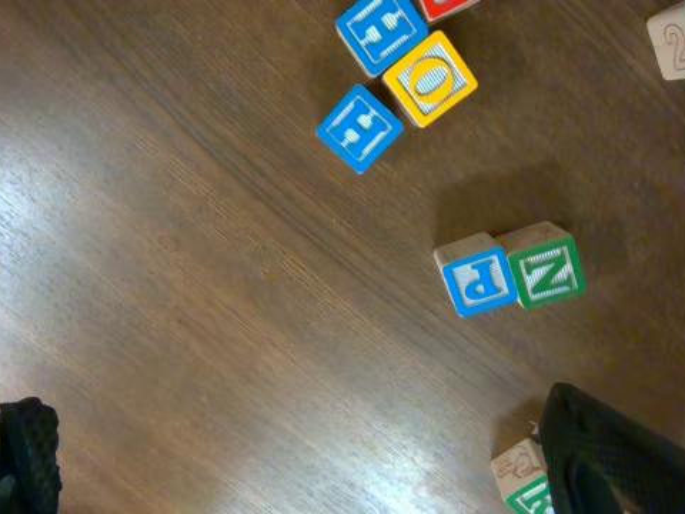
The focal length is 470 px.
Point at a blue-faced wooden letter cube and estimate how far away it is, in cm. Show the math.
Location: (473, 261)
Edges: (464, 239), (489, 308)
Size in pixels = sqrt((489 - 464)^2 + (308 - 239)^2) = 73 px
Actual size: about 3.8 cm
Distance from the camera = focal length * actual size / size in pixels = 470 * 3.8 / 73 = 24.5 cm
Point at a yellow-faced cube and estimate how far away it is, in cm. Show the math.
Location: (428, 79)
Edges: (410, 52), (449, 107)
Size in pixels = sqrt((449 - 410)^2 + (107 - 52)^2) = 67 px
Actual size: about 3.0 cm
Distance from the camera = focal length * actual size / size in pixels = 470 * 3.0 / 67 = 21.0 cm
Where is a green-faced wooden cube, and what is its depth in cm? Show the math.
Location: (538, 247)
Edges: (531, 226), (555, 300)
Size in pixels = sqrt((555 - 531)^2 + (300 - 226)^2) = 78 px
Actual size: about 3.9 cm
Distance from the camera = focal length * actual size / size in pixels = 470 * 3.9 / 78 = 23.5 cm
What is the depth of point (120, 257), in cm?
29.0
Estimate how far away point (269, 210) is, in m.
0.27
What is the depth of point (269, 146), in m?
0.25
